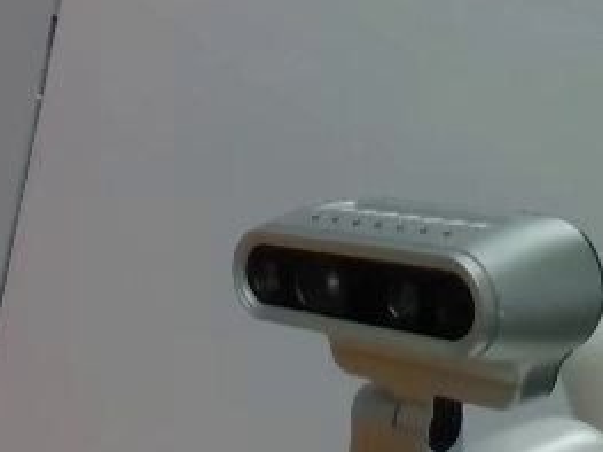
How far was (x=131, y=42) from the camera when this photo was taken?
867 millimetres

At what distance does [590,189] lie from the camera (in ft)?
2.64

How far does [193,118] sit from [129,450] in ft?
0.66

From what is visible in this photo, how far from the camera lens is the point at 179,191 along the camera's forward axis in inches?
33.62

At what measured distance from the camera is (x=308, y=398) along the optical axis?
826 millimetres

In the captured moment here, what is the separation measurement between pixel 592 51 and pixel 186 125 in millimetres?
247

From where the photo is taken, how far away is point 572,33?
32.12 inches

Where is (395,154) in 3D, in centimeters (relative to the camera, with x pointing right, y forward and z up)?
(5.6, 83.0, 4.2)

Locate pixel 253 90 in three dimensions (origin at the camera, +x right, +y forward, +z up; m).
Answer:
(-0.029, 0.851, 0.082)

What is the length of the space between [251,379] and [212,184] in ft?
0.39

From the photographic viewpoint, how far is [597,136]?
80.8cm

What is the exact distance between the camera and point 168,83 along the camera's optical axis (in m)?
0.86

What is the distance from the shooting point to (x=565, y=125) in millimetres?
812

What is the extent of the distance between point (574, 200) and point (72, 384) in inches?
12.52

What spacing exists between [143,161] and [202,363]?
0.13 metres

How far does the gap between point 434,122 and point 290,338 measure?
0.15 meters

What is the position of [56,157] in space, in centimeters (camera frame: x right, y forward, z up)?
(-14.7, 86.9, 4.2)

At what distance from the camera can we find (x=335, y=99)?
33.09 inches
